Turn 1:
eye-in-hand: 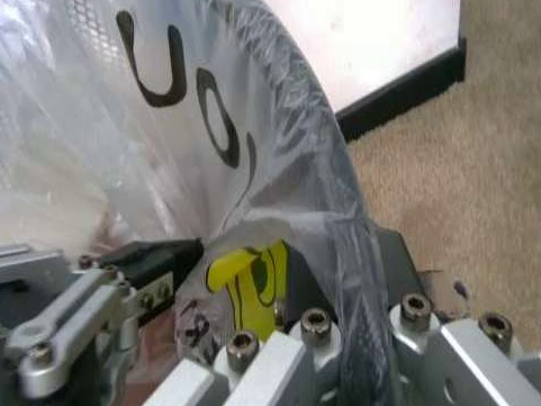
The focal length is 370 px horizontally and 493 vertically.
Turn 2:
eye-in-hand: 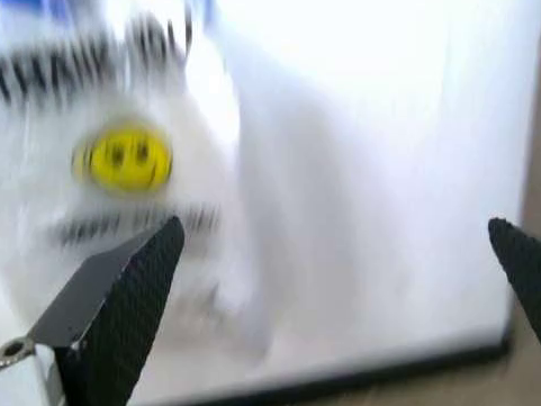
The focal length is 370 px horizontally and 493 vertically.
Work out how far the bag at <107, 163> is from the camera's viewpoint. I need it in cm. 43.5
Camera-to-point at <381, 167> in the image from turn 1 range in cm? 54.6
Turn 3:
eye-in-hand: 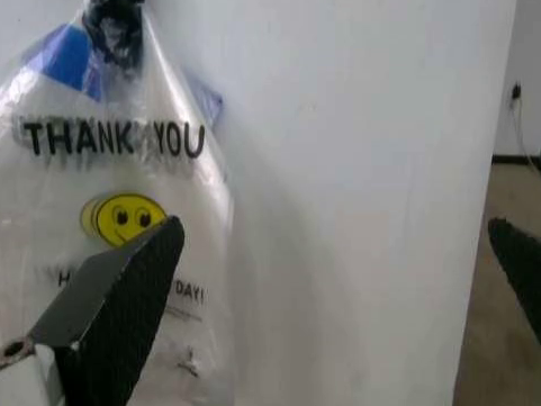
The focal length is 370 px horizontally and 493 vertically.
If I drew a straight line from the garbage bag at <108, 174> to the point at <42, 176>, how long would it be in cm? 7.7
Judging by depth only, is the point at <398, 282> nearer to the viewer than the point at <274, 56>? no
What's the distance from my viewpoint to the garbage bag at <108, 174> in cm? 48.3
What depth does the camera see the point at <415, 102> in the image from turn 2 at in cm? 44.5
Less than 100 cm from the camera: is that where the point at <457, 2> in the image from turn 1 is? yes
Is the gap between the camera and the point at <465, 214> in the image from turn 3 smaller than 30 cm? no
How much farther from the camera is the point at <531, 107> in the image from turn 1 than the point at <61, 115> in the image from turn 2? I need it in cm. 9.0
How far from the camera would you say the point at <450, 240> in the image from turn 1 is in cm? 45.4
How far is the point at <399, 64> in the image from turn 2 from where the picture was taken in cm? 43.0
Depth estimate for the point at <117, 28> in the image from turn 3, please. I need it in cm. 43.6
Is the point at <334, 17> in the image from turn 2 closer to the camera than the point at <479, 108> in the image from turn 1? yes
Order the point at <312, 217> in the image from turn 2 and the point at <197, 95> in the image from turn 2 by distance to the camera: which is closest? point at <197, 95> in the image from turn 2
